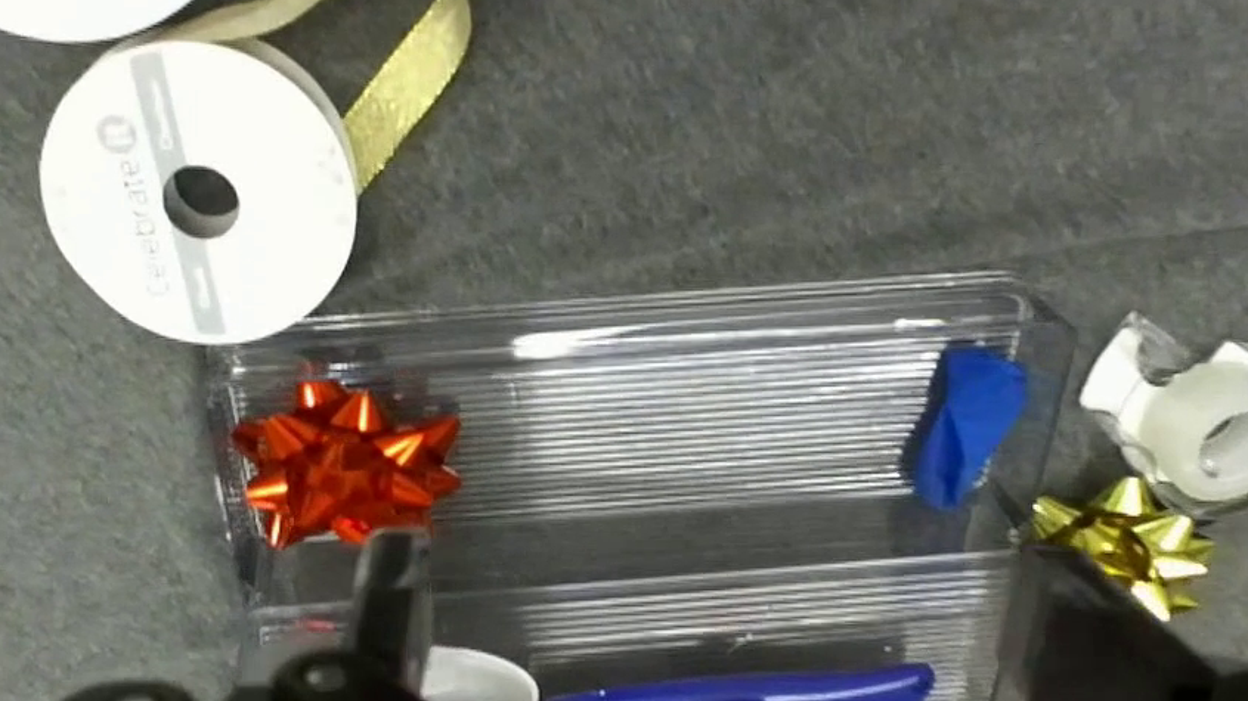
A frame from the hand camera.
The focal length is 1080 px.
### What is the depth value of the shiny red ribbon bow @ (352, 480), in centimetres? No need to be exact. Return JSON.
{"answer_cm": 33}

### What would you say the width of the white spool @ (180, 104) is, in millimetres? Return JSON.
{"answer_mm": 82}

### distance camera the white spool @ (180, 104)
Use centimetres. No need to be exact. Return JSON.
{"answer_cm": 28}

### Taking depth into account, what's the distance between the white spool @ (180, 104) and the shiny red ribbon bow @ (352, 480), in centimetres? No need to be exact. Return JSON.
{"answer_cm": 12}

